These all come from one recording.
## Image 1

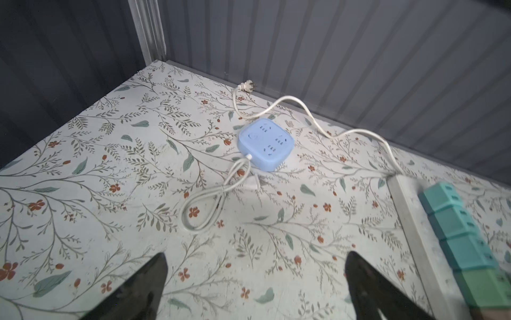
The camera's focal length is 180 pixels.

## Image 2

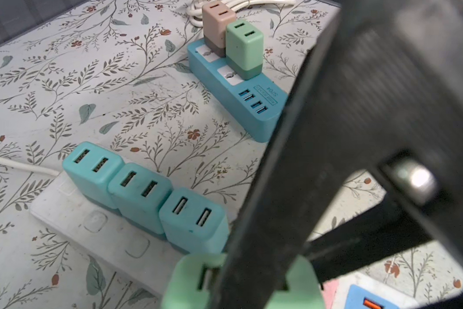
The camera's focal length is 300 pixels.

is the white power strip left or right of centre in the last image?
left
